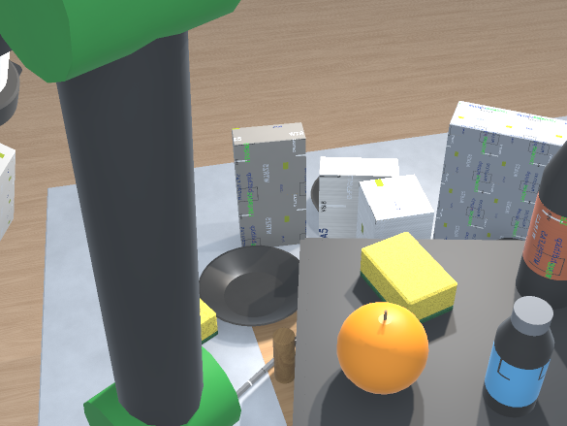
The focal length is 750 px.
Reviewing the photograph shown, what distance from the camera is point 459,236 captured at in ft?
3.213

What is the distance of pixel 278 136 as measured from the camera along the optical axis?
0.947 metres

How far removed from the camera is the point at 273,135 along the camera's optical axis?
0.949 m

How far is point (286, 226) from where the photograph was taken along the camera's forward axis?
103.4 centimetres

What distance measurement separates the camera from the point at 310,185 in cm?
115.9

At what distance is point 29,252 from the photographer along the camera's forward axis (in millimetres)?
2137

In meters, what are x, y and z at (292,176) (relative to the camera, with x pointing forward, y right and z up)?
(0.979, 0.011, 0.048)

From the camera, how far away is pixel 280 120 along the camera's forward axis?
2.620 m

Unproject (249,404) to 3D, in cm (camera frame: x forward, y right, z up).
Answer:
(85.7, -3.9, -21.7)

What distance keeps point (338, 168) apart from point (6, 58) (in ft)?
1.273

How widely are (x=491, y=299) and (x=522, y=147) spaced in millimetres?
219

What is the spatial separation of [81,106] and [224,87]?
2.398 m

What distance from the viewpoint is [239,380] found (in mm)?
882

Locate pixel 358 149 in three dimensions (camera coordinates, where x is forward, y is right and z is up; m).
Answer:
(1.229, 0.122, 0.103)

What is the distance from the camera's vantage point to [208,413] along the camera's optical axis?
0.705m
